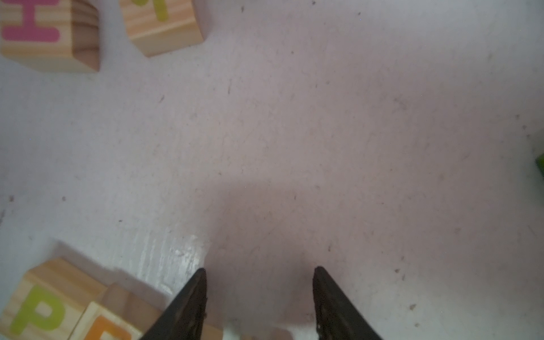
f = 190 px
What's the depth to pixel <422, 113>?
Depth: 10 cm.
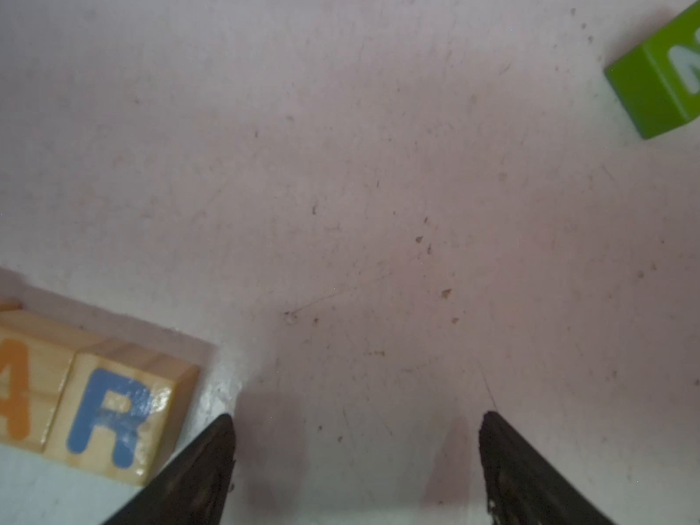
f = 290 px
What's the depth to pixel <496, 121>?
Depth: 11 cm.
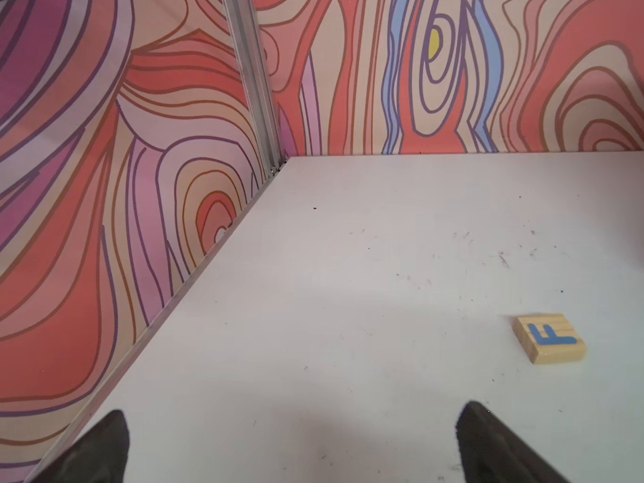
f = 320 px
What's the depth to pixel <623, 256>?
Depth: 31 cm.
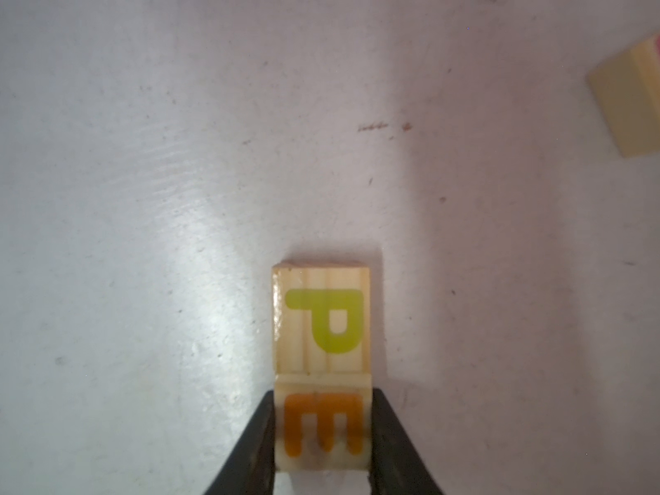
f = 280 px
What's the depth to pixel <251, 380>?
Depth: 10 cm.
